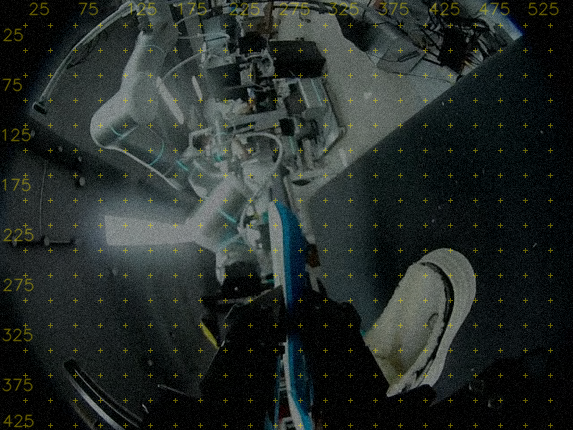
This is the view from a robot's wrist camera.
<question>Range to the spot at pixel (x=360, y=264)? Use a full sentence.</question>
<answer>Measured from the camera, the spot at pixel (x=360, y=264) is 35.8 centimeters away.</answer>
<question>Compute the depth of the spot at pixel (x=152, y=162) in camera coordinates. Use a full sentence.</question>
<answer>The range from the camera to the spot at pixel (x=152, y=162) is 44.5 centimeters.</answer>
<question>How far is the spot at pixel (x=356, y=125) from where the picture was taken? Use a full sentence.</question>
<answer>The estimated depth of the spot at pixel (x=356, y=125) from the camera is 138.9 centimeters.</answer>
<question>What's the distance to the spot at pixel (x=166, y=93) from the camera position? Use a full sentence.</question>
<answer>The camera's distance to the spot at pixel (x=166, y=93) comes out to 267.8 centimeters.</answer>
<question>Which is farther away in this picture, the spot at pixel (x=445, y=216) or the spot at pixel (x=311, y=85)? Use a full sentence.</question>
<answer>As for the spot at pixel (x=445, y=216) and the spot at pixel (x=311, y=85), the farther away is the spot at pixel (x=311, y=85).</answer>
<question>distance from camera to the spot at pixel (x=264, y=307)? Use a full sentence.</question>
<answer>Looking through the camera, the spot at pixel (x=264, y=307) is about 8.4 centimeters away.</answer>
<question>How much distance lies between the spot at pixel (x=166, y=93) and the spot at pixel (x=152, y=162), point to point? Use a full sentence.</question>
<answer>The distance of the spot at pixel (x=166, y=93) from the spot at pixel (x=152, y=162) is about 404.6 centimeters.</answer>
